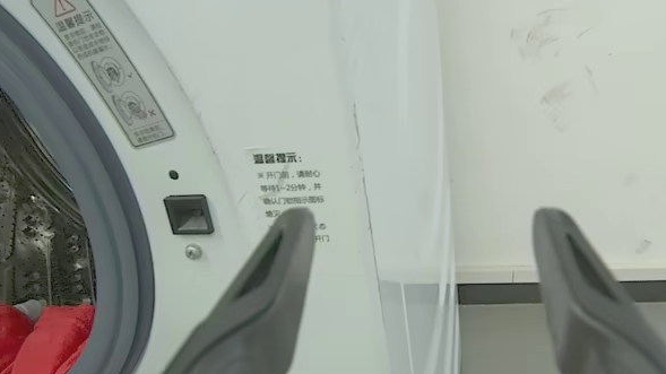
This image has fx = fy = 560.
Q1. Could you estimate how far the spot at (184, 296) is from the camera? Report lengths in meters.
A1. 0.331 meters

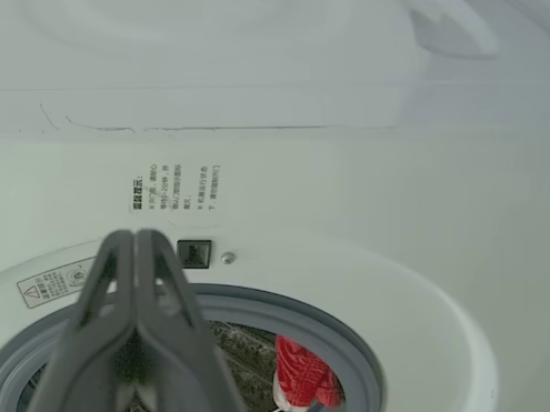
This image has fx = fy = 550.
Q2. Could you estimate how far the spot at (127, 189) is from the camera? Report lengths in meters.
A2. 0.290 meters

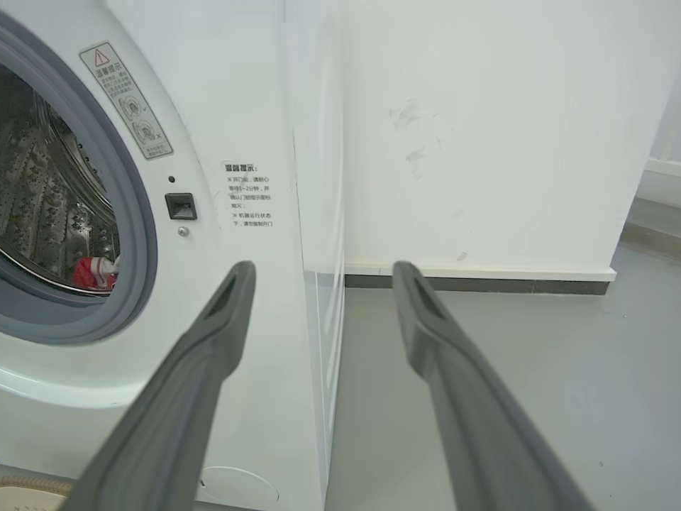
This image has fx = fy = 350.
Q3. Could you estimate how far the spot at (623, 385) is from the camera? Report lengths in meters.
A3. 0.703 meters

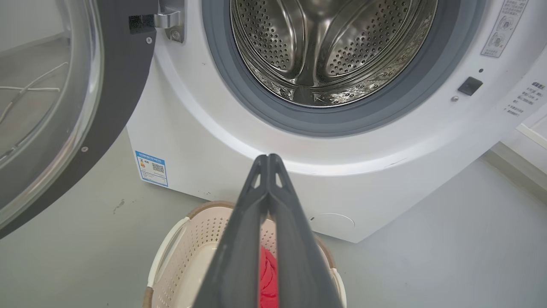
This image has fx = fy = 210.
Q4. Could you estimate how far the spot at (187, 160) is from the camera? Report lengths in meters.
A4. 0.451 meters

